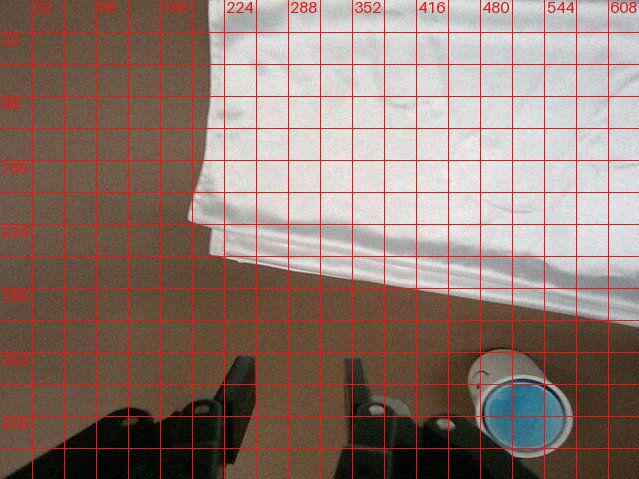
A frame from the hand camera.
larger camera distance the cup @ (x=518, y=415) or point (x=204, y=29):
Point (x=204, y=29).
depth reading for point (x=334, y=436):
55.1 cm.
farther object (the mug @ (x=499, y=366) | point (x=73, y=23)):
Point (x=73, y=23).
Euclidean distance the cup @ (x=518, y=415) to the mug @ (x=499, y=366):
5.3 cm.
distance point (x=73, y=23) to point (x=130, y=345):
48.3 cm.
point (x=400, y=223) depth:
48.7 cm.
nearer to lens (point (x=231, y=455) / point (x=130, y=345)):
Point (x=231, y=455).
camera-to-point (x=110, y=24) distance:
54.2 cm.
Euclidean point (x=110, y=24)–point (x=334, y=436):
66.7 cm.
